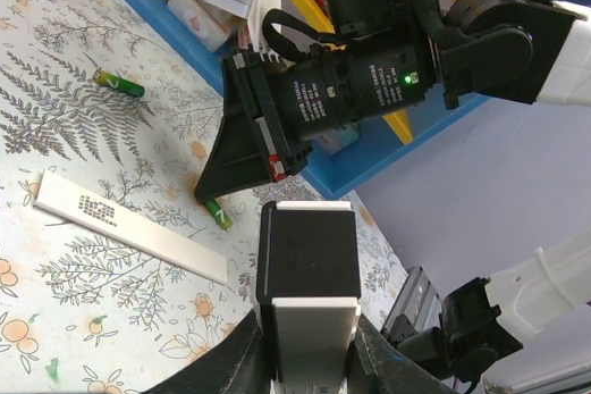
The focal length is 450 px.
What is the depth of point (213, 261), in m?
0.370
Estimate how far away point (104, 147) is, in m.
0.333
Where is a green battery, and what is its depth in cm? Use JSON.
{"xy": [102, 78], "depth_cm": 35.9}
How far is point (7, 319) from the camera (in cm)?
22.3
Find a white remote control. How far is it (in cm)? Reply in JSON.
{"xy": [62, 198], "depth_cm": 27.6}
